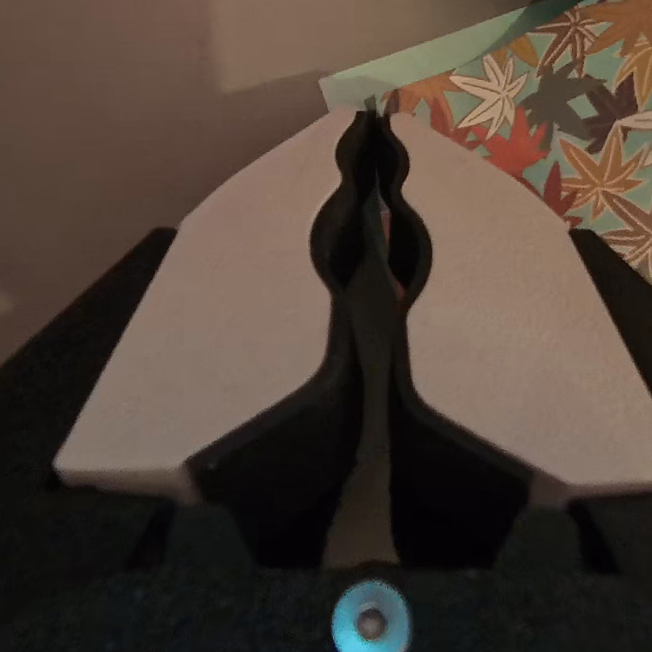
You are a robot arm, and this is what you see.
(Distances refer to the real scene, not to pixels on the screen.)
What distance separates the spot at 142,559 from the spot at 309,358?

0.025 m.

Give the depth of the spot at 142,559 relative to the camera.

0.066 m.

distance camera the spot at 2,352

0.153 m.

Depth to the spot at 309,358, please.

0.078 m.

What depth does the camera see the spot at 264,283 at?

0.087 m.

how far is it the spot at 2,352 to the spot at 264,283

0.091 m.

